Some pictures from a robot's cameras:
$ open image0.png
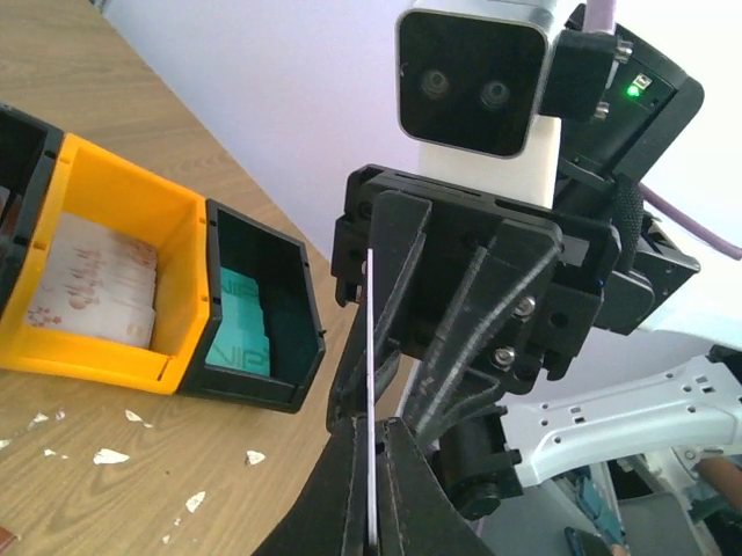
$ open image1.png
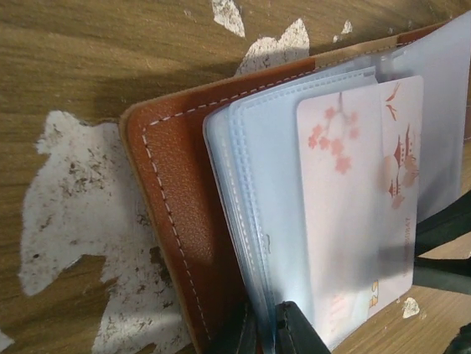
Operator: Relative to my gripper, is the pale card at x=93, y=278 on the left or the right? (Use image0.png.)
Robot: left
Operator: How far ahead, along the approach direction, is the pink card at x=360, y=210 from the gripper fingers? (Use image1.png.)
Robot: 1.0 inches
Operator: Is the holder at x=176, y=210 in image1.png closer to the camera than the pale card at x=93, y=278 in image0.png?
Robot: yes
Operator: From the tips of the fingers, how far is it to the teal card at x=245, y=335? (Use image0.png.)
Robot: 15.0 inches
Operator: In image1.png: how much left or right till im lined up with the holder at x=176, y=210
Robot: left 0.8 inches
